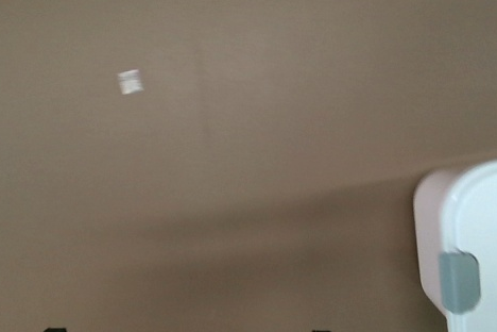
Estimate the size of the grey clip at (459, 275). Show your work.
Actual span ≈ 6.4 cm
Endpoints: (458, 253), (462, 313)
Apparent span = √((462 − 458)² + (313 − 253)²) = 60 px
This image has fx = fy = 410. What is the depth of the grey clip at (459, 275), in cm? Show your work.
Depth = focal length × actual span ÷ apparent span = 410 × 6.4 ÷ 60 = 43.7 cm
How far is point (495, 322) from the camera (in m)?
0.43
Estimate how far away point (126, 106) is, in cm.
53.2
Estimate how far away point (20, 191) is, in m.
0.56
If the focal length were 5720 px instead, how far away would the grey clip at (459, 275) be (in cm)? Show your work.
Depth = focal length × actual span ÷ apparent span = 5720 × 6.4 ÷ 60 = 610.1 cm
